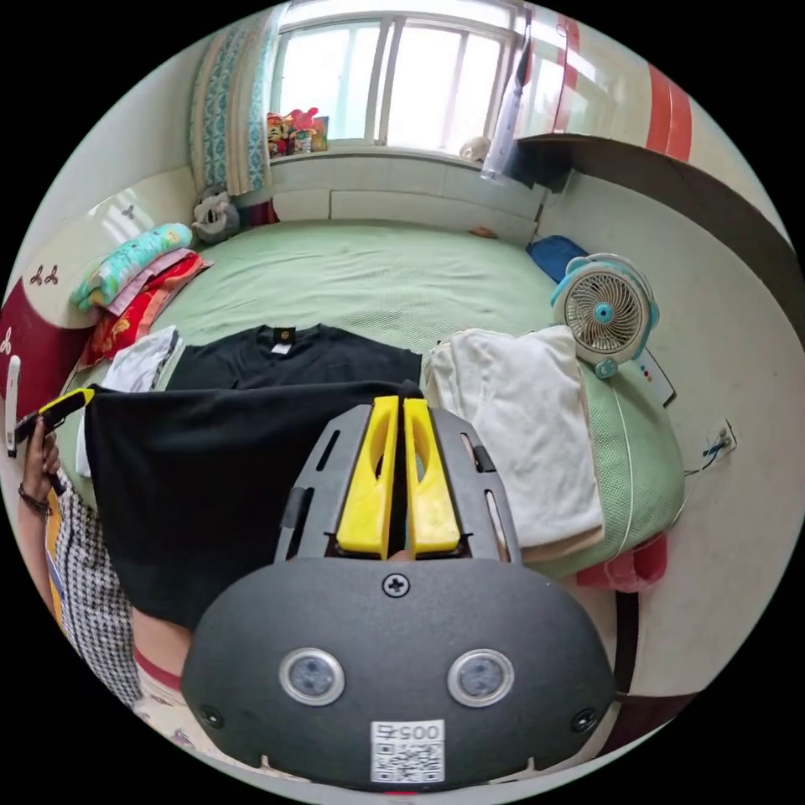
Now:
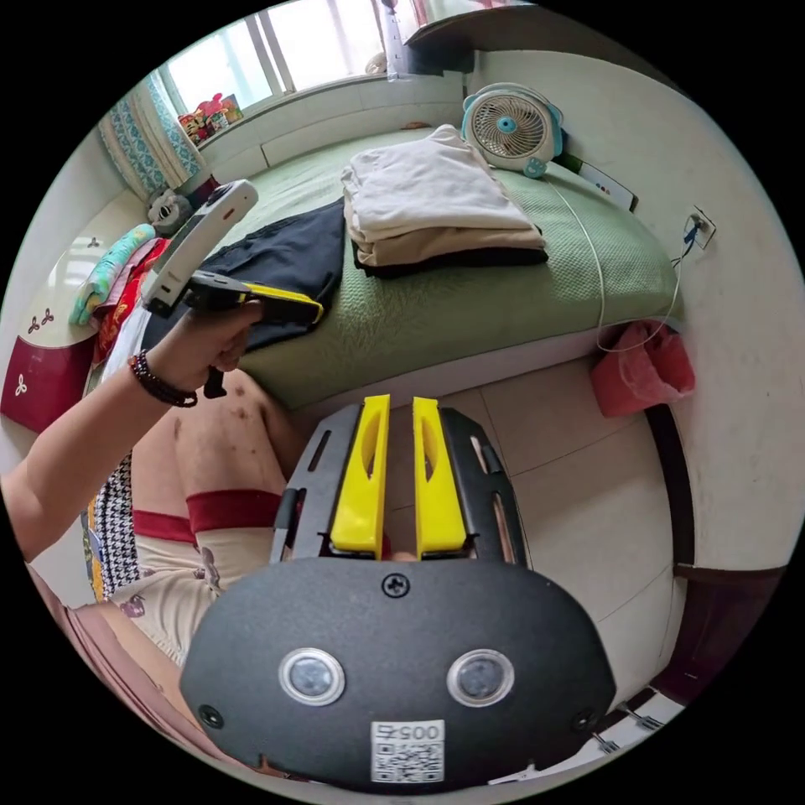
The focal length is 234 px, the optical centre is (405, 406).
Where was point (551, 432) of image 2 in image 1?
hidden
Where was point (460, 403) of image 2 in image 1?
hidden
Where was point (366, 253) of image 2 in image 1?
hidden
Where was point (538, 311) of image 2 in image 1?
[566, 571]
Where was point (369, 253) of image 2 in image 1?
hidden
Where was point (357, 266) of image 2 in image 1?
hidden
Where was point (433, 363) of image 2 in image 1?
hidden
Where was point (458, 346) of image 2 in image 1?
hidden
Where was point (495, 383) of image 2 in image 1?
hidden
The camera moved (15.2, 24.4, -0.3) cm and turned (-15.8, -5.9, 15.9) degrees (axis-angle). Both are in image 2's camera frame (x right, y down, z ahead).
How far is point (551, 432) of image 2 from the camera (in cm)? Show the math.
Match in image 1: hidden, so can't triangulate
Estimated depth ≈ 61.9 cm
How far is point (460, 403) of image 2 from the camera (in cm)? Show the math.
Match in image 1: hidden, so can't triangulate
Estimated depth ≈ 67.8 cm
